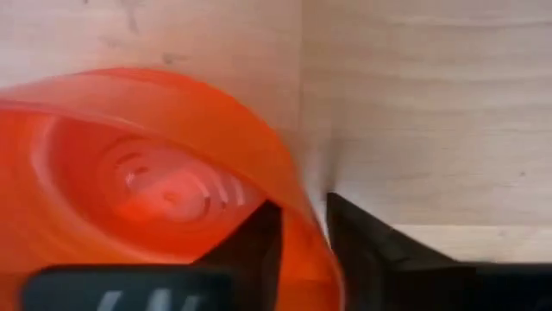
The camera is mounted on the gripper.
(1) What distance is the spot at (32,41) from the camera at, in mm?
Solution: approximately 80 mm
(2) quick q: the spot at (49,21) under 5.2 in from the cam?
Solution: yes
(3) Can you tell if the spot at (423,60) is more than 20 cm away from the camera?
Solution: no
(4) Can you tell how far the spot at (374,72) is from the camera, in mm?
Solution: approximately 83 mm
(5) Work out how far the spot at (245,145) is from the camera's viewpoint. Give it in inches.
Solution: approximately 3.6 in
